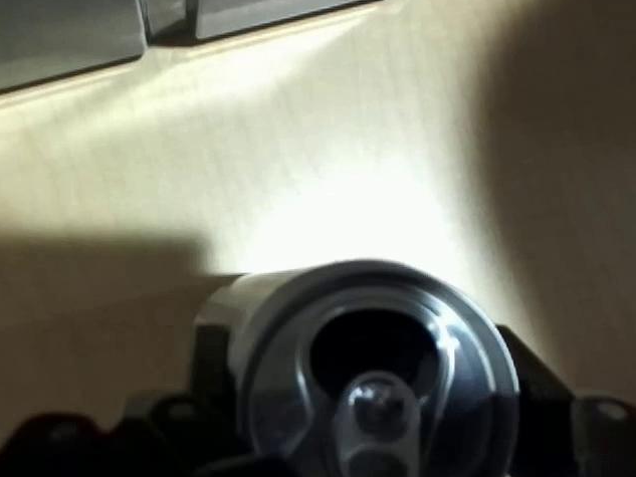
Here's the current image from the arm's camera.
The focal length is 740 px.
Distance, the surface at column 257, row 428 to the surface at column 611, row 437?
It's about 2.3 inches.
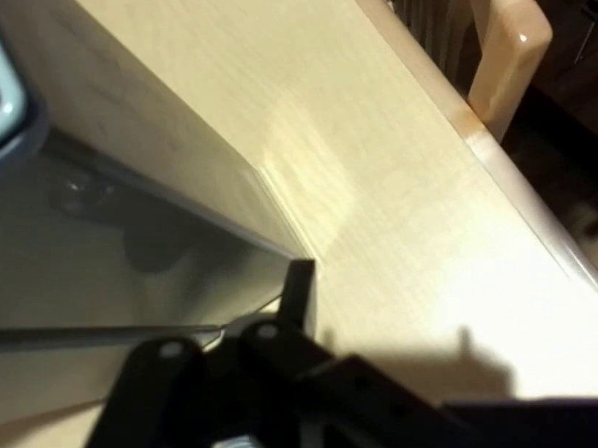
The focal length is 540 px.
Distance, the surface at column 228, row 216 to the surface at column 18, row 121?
It's about 5.8 inches.
